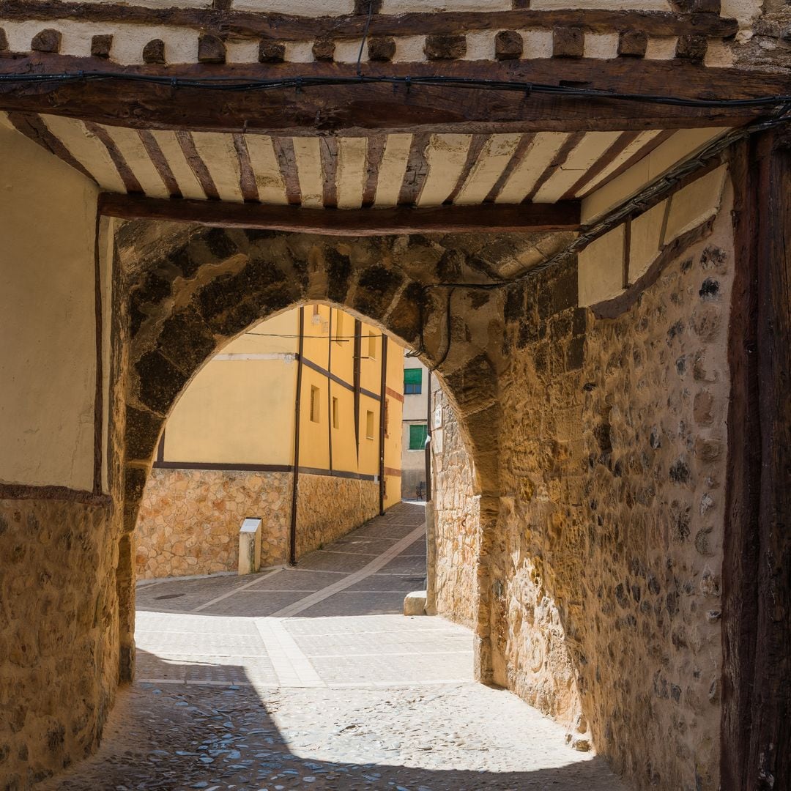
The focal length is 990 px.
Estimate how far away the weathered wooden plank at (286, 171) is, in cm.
452.3
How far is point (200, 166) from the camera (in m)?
4.441
